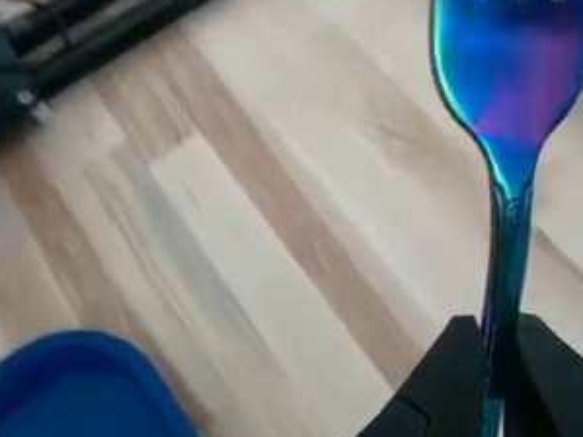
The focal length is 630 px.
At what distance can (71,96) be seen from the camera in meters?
0.539

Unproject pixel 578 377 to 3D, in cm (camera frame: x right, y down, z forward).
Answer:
(3.6, 2.0, 7.4)

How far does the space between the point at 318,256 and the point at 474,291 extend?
0.103 metres

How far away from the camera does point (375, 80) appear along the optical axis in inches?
18.59

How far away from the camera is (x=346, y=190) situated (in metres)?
0.433

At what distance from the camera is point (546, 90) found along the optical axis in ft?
0.297

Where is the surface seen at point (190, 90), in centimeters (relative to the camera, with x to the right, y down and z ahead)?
(-7.4, -9.7, 51.3)

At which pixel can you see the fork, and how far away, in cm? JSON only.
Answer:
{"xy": [519, 20], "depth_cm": 8.9}

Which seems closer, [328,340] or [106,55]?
[328,340]

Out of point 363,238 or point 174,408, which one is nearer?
point 174,408

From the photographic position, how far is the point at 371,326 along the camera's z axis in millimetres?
382

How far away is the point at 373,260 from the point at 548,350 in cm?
32.0

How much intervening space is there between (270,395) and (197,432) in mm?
45

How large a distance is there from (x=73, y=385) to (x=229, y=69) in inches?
9.93

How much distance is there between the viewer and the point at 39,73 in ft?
1.756

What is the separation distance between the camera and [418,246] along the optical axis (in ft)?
1.309

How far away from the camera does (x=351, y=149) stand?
44.8cm

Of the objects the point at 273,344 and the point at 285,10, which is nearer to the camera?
the point at 273,344
